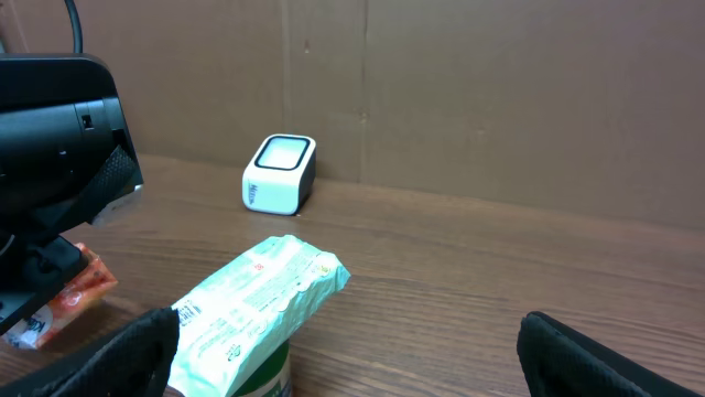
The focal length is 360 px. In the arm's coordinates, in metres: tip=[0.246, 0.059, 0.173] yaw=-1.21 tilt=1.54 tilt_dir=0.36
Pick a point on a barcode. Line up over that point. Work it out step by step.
Barcode: pixel (190, 310)
Where the gripper would land: below the picture
Gap right in the picture ≈ -0.086 m
Gap up in the picture ≈ 0.081 m
Picture right, in the arm's axes = (cos(yaw), sin(yaw)) = (cos(-1.21), sin(-1.21)) = (0.353, -0.936)
Picture up, in the arm's axes = (-sin(yaw), cos(yaw)) = (0.936, 0.353)
Move = gap right × picture right + gap up × picture up = -0.086 × (0.353, -0.936) + 0.081 × (0.936, 0.353) = (0.045, 0.109) m
New position = tip + move = (0.246, 0.059) + (0.045, 0.109) = (0.291, 0.168) m
Distance to move = √(0.045² + 0.109²) = 0.118 m
Lined up to begin with (within 0.02 m)? 0.118 ≥ 0.02, so no
